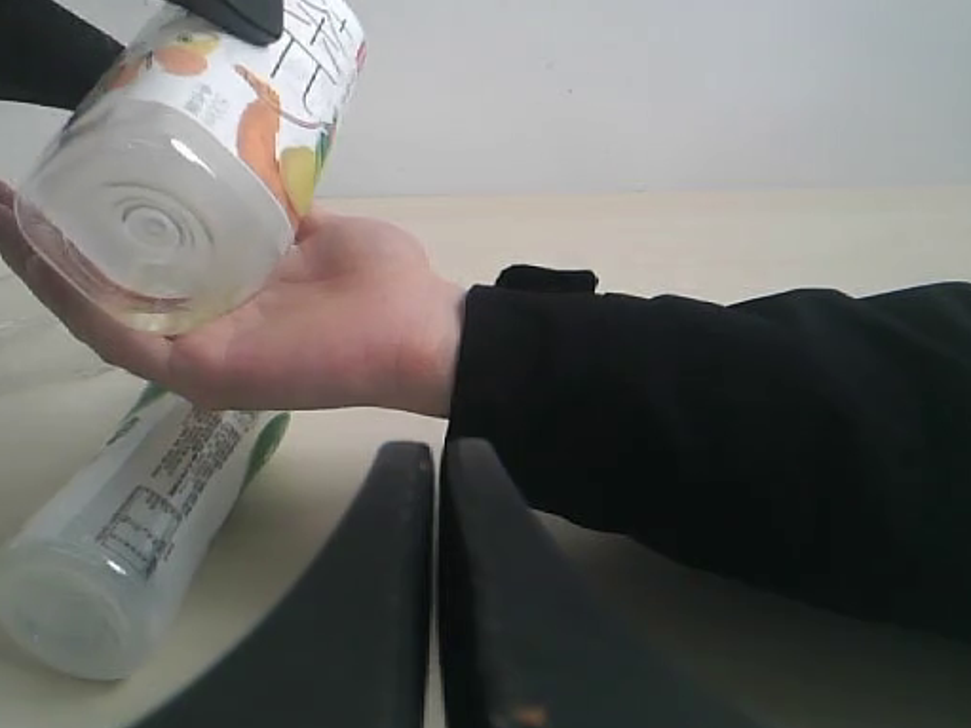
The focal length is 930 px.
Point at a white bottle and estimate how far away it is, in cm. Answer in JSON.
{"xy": [90, 580], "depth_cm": 30.3}
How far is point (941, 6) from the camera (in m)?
0.623
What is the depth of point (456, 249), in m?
0.622
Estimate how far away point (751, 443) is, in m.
0.267
